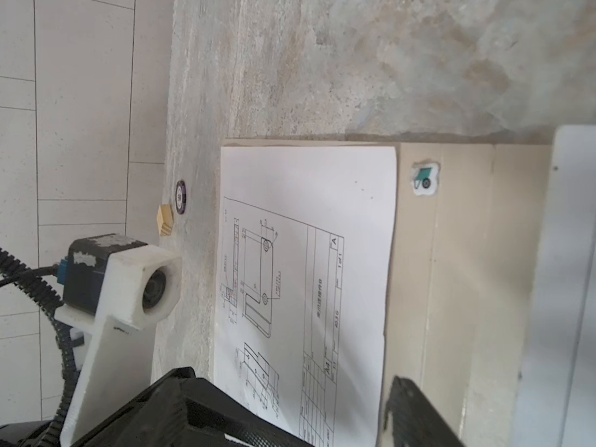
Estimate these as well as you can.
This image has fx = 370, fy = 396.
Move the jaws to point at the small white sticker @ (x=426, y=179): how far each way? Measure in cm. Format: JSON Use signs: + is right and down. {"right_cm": 5.6, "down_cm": -2.5}
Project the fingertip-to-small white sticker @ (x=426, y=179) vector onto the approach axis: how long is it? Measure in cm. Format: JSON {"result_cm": 6.7}
